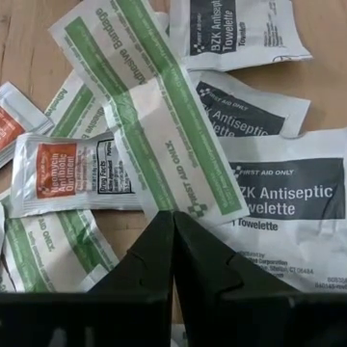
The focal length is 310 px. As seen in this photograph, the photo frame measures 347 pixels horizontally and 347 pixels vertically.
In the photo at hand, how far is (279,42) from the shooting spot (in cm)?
13.6

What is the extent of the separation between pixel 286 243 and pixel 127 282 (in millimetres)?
65

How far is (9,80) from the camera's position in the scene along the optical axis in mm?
130

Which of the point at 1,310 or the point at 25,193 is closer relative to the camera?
the point at 1,310

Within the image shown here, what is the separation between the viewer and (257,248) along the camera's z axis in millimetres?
105

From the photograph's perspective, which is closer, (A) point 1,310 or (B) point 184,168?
(A) point 1,310

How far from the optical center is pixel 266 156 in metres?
0.12

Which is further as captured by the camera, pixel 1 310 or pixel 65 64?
pixel 65 64

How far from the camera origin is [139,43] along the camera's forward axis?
0.10 meters

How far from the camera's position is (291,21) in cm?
14.1

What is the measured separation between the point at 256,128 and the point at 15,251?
3.89 inches

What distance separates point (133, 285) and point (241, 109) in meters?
0.09

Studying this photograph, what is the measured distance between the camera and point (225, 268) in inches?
2.68

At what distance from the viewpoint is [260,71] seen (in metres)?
0.13

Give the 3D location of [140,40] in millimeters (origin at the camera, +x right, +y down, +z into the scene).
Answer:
(-11, -45, 105)

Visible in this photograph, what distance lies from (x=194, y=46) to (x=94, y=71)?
0.05 meters

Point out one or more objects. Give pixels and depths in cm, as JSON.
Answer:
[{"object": "white BZK antiseptic towelette sachets", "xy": [289, 193], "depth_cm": 11.2}, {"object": "long green-and-white adhesive bandage strip", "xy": [149, 115], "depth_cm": 10.8}]

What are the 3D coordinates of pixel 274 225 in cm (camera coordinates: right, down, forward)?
(3.3, 1.7, 10.8)
